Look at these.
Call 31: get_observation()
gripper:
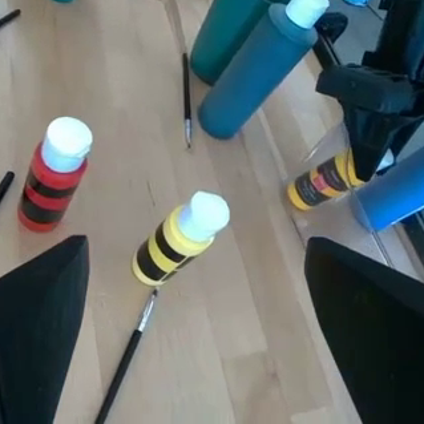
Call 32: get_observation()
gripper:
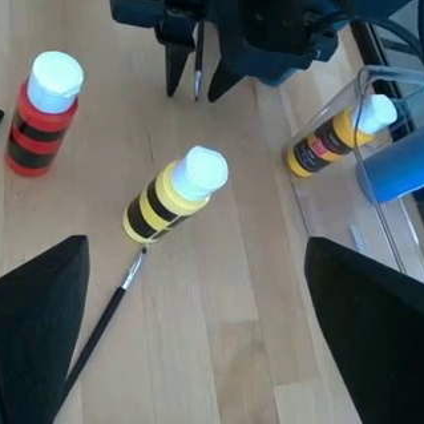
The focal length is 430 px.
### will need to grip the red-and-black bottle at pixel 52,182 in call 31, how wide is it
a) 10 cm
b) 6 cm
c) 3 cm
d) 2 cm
c

